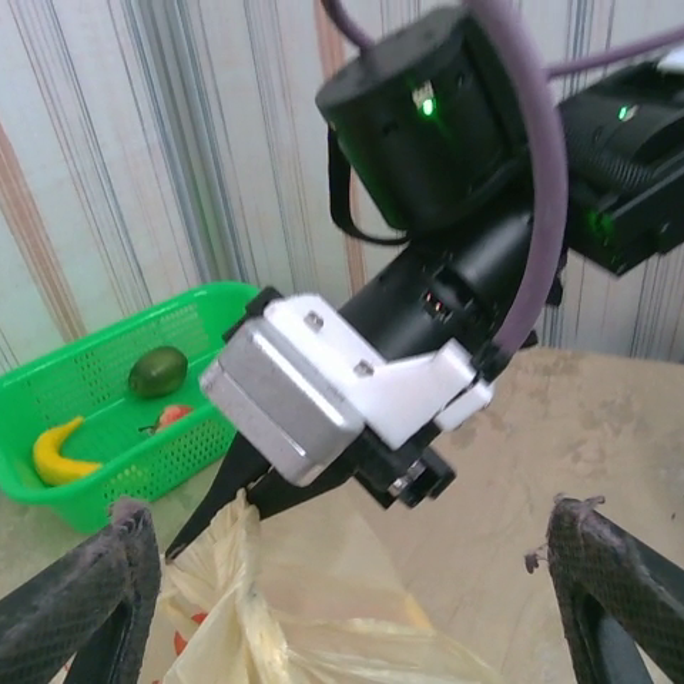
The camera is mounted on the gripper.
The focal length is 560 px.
Q: To back away from the basket seen at (x=77, y=381), should the gripper move toward the right or left side of the image?
A: right
Q: The avocado would vanish from the frame earliest under a pan in which direction, left or right?
A: right
